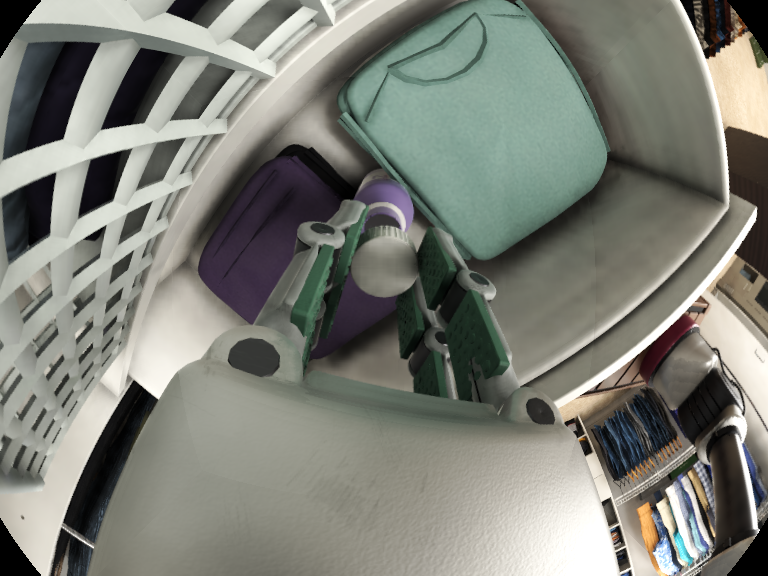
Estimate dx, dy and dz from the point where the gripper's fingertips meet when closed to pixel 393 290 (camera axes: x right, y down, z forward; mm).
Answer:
(5, 8, 7)

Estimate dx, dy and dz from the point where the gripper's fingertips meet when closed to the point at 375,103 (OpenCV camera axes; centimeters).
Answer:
(-0.6, -14.2, 5.3)

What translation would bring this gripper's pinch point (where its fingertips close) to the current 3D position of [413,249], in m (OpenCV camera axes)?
(0.014, -0.011, -0.004)

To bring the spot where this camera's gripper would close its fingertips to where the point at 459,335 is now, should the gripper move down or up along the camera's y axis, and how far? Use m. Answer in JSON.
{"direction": "down", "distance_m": 0.022}

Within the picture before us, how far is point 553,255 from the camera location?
0.776 feet

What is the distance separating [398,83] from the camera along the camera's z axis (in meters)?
0.175

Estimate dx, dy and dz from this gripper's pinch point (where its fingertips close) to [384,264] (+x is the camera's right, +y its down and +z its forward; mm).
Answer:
(1, -4, -1)

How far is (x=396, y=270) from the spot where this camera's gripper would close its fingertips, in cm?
0.7

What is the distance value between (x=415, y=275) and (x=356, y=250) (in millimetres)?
31

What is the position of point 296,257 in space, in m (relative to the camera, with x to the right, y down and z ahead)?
(-0.026, -0.009, 0.077)

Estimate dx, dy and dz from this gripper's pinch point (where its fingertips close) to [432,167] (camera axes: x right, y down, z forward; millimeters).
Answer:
(43, -98, 87)

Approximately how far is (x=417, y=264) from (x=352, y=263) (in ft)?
0.102

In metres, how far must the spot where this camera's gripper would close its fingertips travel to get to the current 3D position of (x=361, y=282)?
0.012

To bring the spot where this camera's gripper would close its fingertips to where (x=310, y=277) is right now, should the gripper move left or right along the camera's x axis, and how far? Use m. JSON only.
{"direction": "left", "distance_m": 0.017}

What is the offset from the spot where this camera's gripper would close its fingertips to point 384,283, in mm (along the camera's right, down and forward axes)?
(1, 5, 5)

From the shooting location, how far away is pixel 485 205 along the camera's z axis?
23.3cm

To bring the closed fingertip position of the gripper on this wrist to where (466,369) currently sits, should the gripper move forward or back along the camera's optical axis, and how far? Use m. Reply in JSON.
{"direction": "back", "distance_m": 0.056}

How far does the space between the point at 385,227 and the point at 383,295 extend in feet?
0.113

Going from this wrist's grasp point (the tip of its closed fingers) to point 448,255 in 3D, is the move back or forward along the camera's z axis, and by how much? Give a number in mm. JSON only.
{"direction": "back", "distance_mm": 23}

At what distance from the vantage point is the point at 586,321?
0.167 meters
